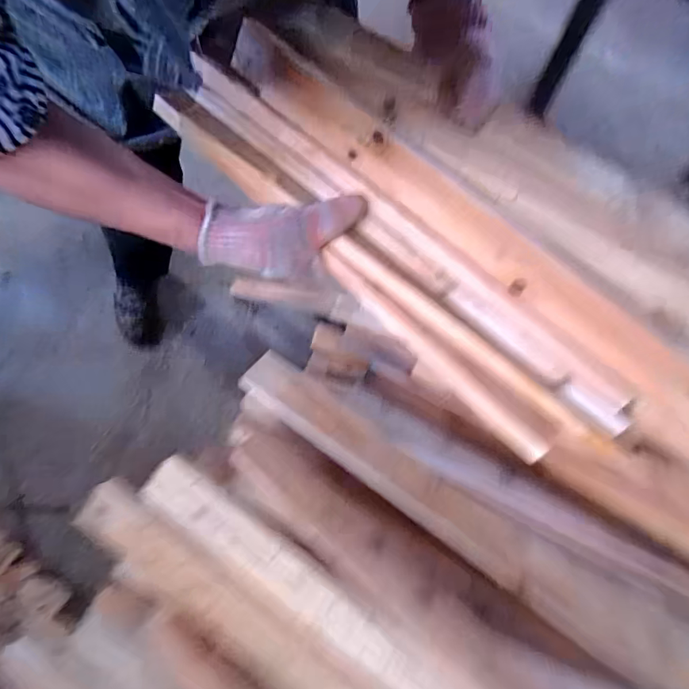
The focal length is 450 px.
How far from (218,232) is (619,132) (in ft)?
4.759

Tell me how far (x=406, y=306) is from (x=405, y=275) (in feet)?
0.088

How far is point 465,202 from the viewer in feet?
1.267

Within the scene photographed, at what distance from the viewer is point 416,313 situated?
1.282 ft

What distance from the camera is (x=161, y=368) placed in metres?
1.120

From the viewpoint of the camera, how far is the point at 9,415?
1.054 m

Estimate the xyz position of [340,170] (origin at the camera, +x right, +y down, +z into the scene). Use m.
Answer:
(-0.004, -0.152, 0.396)

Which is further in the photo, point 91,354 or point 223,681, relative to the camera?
point 91,354

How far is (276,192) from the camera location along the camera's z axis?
40.1 cm

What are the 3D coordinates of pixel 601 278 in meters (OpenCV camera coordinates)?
(0.204, -0.053, 0.361)

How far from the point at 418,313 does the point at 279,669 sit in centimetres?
31.2

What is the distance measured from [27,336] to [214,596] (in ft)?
3.379

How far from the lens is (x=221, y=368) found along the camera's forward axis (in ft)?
3.663

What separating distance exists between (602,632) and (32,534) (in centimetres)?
104.7

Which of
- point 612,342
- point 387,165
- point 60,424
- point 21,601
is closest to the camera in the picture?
point 612,342

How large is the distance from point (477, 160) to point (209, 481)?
37.1 cm

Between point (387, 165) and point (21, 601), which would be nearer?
point (387, 165)

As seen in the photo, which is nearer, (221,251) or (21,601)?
(221,251)

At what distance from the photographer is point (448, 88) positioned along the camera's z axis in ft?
1.328

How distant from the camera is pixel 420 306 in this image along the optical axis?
1.282 ft

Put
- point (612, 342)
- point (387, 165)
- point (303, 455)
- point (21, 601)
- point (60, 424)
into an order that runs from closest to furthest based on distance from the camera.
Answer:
point (612, 342) < point (387, 165) < point (303, 455) < point (21, 601) < point (60, 424)

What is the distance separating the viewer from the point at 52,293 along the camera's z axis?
1.154 m

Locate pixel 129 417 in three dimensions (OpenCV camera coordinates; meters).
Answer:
(-0.517, 0.175, 1.090)
